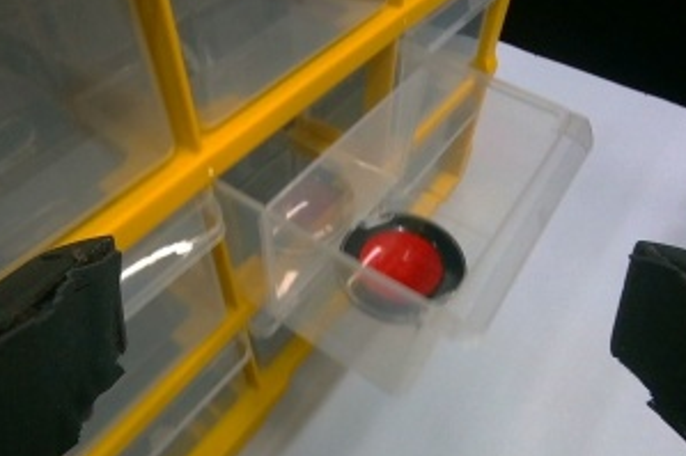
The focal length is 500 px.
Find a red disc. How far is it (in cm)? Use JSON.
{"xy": [400, 255], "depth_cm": 24.2}
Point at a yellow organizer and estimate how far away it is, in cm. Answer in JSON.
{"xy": [72, 97], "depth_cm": 12.5}
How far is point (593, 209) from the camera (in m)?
0.433
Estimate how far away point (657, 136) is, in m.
0.495
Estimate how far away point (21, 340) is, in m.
0.063
